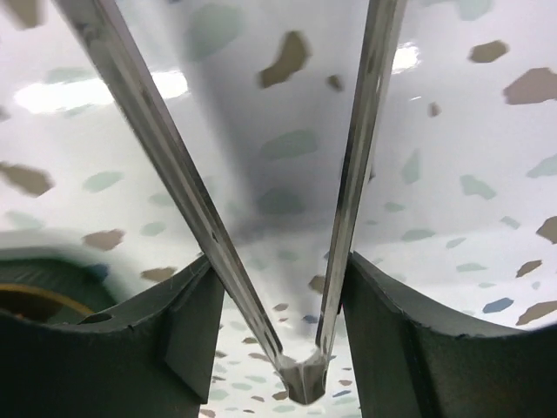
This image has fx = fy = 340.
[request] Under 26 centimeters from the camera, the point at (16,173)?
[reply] yes
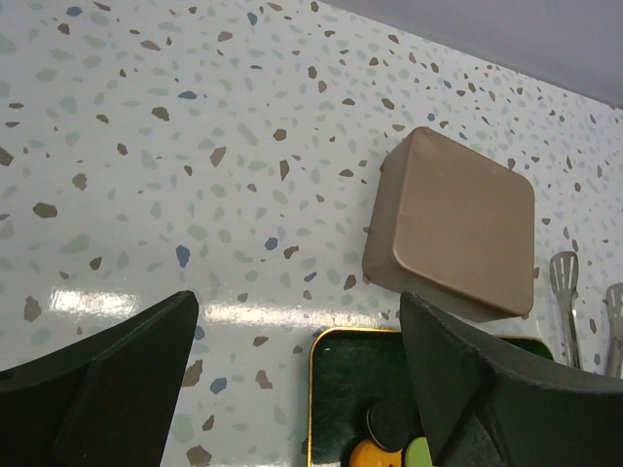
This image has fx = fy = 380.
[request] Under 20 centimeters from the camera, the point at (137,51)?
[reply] no
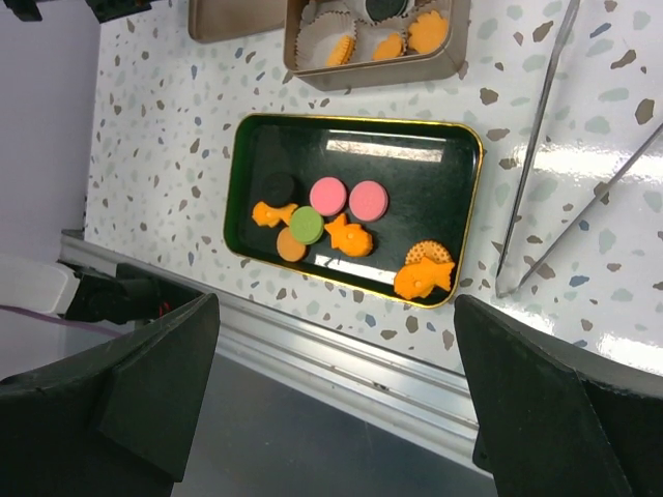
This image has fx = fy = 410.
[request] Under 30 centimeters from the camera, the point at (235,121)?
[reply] no
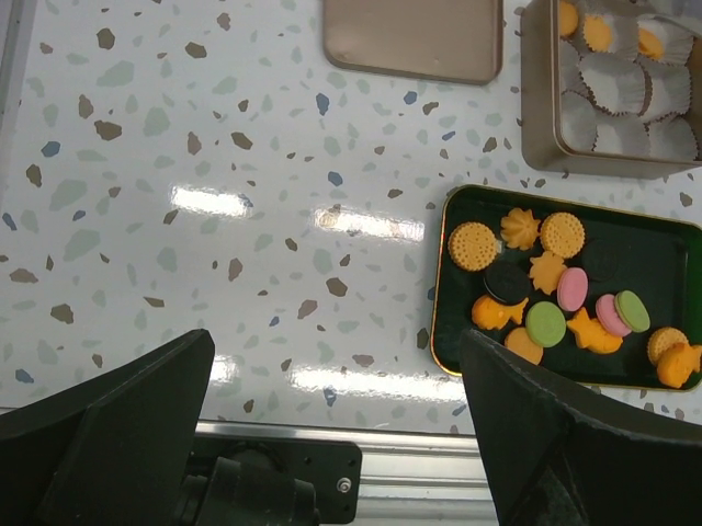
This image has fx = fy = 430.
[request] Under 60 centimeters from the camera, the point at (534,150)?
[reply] yes
